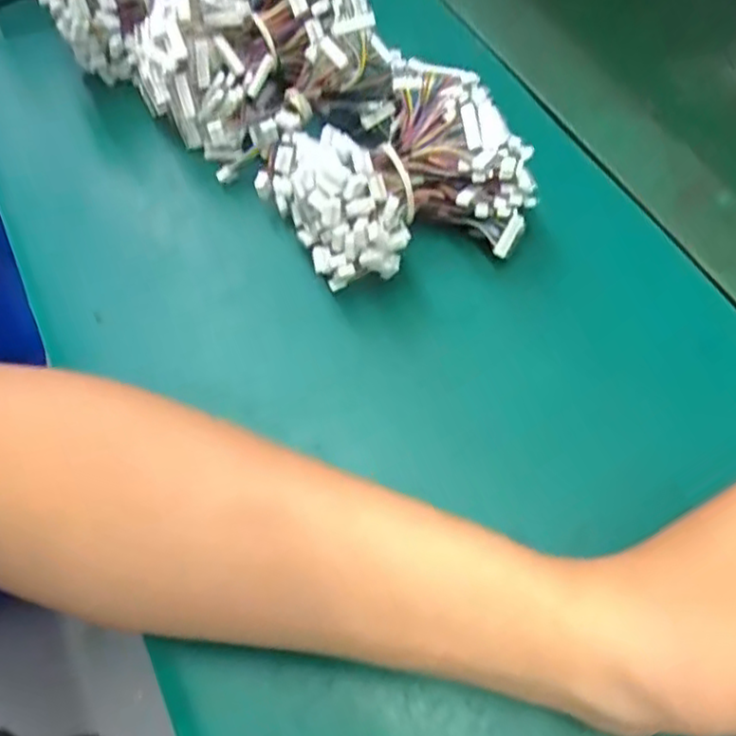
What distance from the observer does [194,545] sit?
233mm

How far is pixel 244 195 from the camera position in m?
0.367

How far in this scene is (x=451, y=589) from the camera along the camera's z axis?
0.216 m

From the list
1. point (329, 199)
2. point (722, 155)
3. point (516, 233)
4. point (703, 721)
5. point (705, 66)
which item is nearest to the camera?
point (703, 721)

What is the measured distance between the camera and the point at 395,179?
1.084 ft

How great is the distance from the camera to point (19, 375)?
255mm

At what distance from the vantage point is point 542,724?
0.252 m

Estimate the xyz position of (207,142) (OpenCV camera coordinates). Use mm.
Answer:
(-89, -125, 377)

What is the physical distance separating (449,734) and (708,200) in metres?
0.292

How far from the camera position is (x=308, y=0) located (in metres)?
0.362

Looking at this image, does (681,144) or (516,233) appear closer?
(516,233)

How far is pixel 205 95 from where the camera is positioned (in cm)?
35.6

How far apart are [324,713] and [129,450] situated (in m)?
0.120

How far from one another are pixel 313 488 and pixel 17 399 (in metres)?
0.117

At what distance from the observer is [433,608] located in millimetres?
216

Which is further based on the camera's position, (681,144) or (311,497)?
(681,144)

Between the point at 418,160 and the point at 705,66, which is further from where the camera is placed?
the point at 705,66

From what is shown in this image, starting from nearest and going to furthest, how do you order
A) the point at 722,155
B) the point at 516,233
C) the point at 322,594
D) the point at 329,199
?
the point at 322,594, the point at 329,199, the point at 516,233, the point at 722,155

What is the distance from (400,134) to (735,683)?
0.874 feet

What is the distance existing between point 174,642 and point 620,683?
0.511ft

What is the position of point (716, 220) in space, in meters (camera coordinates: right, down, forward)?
(0.181, -0.077, 0.355)

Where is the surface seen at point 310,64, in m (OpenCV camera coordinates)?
(-0.030, -0.160, 0.359)
